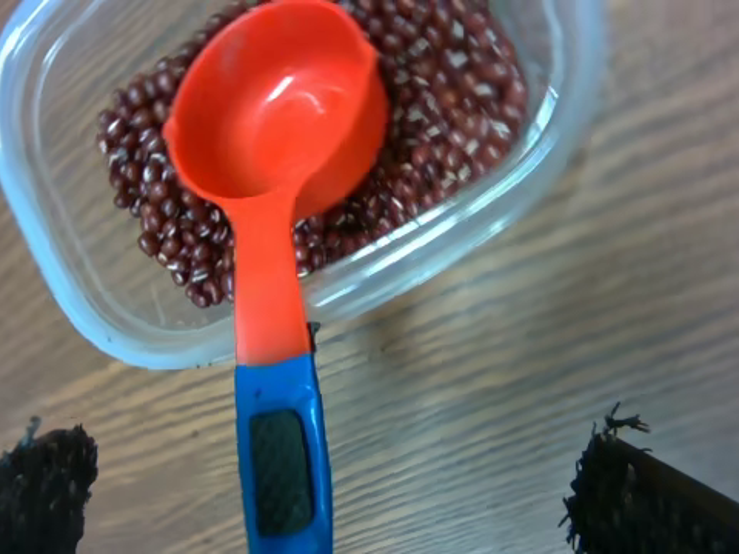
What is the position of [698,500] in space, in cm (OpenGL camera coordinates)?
(4.4, -3.0, -7.0)

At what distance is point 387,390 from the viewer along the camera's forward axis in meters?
0.197

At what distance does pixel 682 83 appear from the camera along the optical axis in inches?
6.39

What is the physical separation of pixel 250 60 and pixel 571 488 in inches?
7.32

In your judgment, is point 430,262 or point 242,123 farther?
point 242,123

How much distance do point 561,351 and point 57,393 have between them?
0.762 feet

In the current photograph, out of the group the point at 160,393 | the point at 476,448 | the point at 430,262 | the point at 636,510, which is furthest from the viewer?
the point at 160,393

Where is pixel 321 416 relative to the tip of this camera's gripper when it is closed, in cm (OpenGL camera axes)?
(-0.5, 0.3, -1.6)

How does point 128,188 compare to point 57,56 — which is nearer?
point 57,56

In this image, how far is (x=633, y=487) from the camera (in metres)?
0.082

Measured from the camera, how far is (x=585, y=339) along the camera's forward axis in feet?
0.582

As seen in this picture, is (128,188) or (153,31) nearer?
(128,188)

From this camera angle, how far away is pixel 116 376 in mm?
229

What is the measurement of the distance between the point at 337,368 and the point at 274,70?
113mm

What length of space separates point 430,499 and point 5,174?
185mm

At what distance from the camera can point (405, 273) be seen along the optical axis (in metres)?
0.121

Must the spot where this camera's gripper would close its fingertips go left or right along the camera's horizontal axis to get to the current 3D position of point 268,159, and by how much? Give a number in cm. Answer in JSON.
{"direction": "left", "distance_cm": 2.7}

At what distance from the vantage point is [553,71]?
172mm

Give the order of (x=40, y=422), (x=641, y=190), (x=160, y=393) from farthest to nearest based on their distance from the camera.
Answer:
1. (x=40, y=422)
2. (x=160, y=393)
3. (x=641, y=190)

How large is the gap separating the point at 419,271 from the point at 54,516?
8.7 cm

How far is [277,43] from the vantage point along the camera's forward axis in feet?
0.506

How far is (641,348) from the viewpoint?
0.173m

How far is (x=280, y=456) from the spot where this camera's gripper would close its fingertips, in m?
0.021

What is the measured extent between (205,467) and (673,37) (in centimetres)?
24.2

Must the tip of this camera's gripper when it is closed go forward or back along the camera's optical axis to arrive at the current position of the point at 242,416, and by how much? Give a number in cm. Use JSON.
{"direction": "forward", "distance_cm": 2.0}

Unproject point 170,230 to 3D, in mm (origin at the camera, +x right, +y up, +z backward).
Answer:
(-68, 16, -166)

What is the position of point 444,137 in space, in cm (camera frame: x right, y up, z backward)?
(2.3, 4.4, -15.8)
